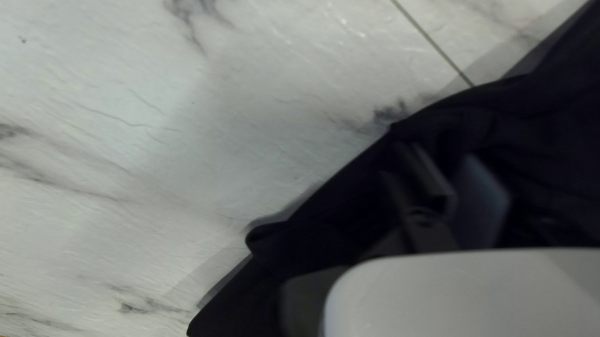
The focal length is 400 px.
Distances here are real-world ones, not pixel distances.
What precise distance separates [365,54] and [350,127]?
0.102 feet

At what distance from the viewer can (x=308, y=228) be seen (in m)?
0.187

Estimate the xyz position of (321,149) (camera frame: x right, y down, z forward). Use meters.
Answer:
(0.009, -0.008, 0.169)

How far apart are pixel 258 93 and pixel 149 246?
0.326ft

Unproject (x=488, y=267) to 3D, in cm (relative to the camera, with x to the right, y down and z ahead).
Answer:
(3.6, 1.9, 8.0)

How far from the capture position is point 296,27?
0.441ft

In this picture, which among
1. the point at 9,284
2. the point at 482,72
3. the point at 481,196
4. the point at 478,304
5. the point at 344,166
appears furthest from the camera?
the point at 9,284

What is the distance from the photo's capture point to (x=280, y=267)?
19.3 cm

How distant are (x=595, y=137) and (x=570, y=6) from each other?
5.1 cm

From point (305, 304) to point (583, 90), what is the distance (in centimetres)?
12.4

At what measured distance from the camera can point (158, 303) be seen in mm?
223

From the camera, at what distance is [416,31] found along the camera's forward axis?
0.464 feet

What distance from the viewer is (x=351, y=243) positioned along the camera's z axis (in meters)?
0.191

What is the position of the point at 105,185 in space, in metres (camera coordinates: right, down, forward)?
(-0.083, 0.007, 0.166)

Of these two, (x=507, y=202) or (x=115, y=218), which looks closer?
(x=507, y=202)

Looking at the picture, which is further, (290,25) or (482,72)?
(482,72)

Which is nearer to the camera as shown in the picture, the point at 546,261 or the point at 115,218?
the point at 546,261

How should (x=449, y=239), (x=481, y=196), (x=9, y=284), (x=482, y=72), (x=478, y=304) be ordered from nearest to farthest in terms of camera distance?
1. (x=478, y=304)
2. (x=449, y=239)
3. (x=481, y=196)
4. (x=482, y=72)
5. (x=9, y=284)

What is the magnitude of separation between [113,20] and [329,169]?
0.101 metres

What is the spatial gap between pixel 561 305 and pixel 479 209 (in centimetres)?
6.3

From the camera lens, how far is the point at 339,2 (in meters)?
0.131

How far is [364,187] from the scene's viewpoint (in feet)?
0.585

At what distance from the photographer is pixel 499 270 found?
7.9 cm
